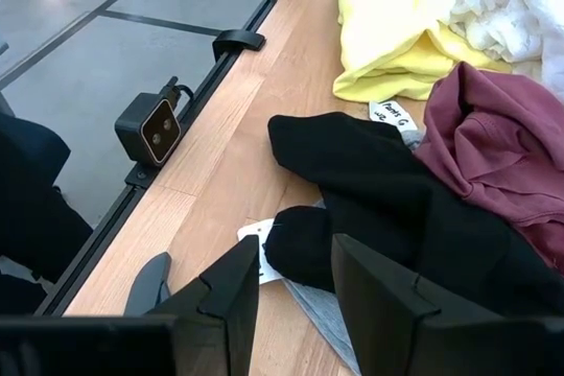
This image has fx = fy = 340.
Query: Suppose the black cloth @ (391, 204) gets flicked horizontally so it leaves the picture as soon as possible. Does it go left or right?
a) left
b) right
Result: b) right
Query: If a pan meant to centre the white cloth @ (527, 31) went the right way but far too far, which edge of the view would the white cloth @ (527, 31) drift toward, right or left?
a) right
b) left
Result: b) left
